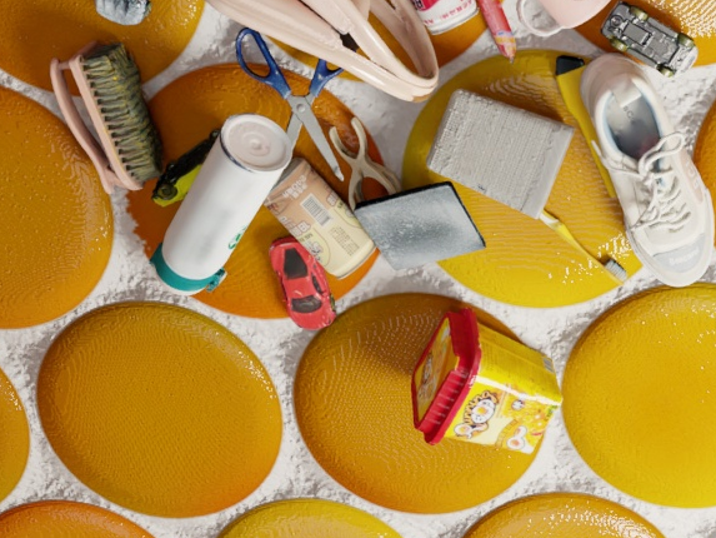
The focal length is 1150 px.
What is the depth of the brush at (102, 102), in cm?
109.4
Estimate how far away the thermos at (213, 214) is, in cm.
108.6
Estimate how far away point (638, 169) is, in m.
1.008
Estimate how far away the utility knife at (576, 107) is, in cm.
108.8
